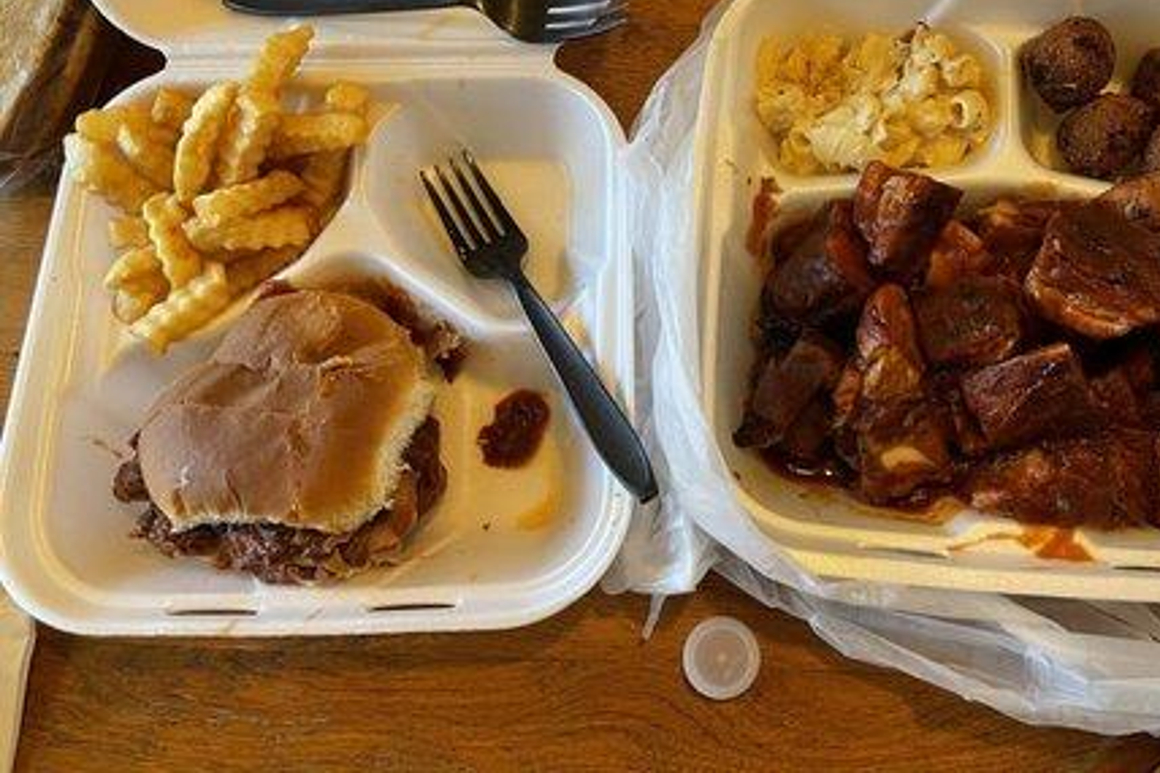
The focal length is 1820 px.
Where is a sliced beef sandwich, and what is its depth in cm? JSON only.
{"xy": [294, 443], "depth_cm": 61.0}
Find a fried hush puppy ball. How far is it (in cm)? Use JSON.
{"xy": [1069, 61], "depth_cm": 68.7}
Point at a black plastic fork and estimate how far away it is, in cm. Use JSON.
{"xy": [494, 1], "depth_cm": 70.8}
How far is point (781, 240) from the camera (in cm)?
68.0
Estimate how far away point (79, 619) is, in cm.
61.5
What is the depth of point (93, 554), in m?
0.64
